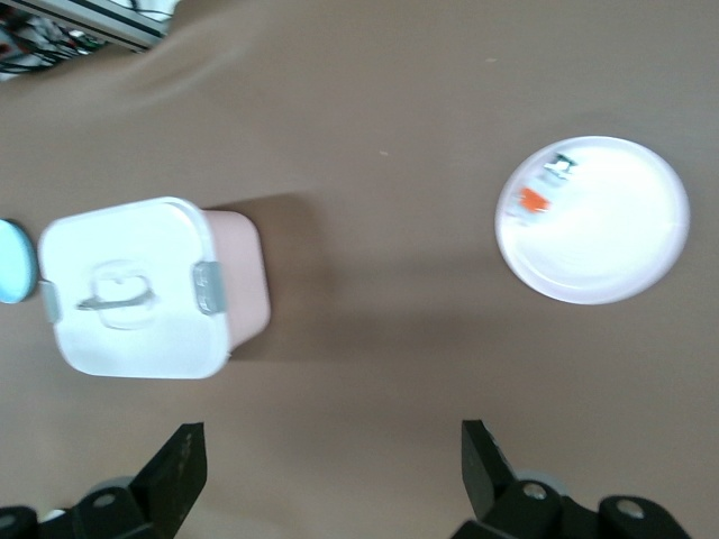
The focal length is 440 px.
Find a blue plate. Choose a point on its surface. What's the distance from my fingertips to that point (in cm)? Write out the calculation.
Where the fingertips would meet: at (333, 429), depth: about 16.4 cm
Blue plate: at (18, 263), depth: about 92.7 cm
Forward = object depth - fingertip depth = 92.7 - 16.4 = 76.3 cm
Right of the fingertips: about -72.9 cm
Down from the fingertips: about -7.7 cm
Total distance = sqrt(forward^2 + right^2 + down^2) = sqrt(76.3^2 + (-72.9)^2 + (-7.7)^2) = 105.8 cm
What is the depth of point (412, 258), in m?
0.582
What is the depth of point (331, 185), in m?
0.613
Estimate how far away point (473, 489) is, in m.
0.130
